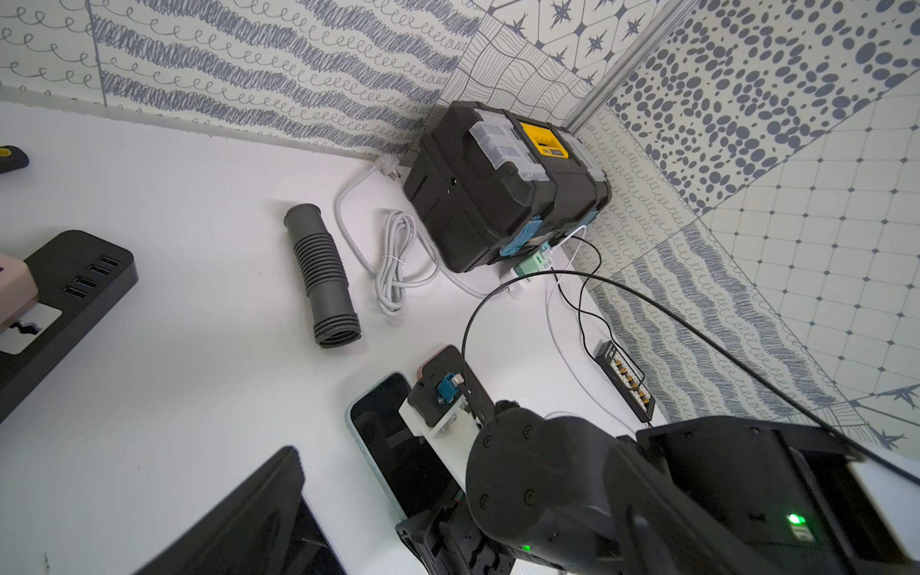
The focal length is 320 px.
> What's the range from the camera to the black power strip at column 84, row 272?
Approximately 25.1 centimeters.
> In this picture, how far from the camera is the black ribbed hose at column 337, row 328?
Approximately 33.3 centimeters.
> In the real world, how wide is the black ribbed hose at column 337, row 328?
Approximately 4.3 centimeters.
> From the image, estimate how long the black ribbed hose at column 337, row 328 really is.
Approximately 16.6 centimeters.
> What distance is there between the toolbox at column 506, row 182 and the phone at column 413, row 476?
Approximately 34.4 centimeters.
